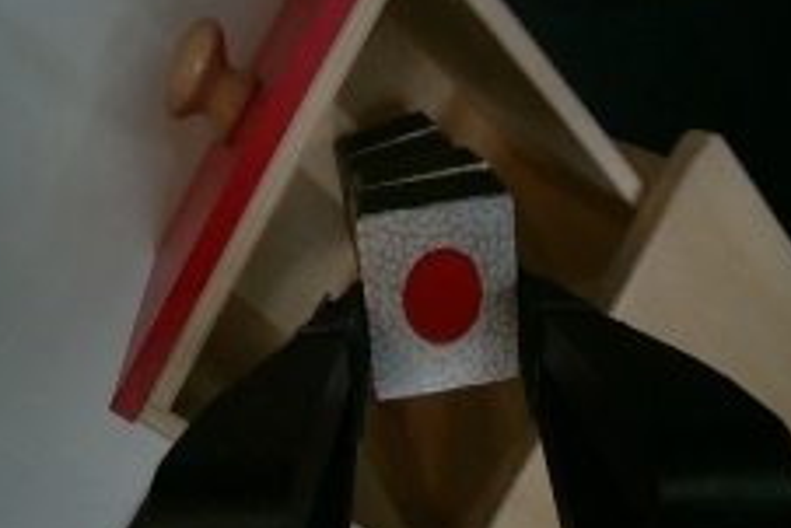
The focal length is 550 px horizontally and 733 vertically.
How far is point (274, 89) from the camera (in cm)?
12.2
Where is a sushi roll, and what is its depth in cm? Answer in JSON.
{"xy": [432, 277], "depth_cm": 12.3}
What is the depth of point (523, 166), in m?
0.229
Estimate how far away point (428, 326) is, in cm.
12.6
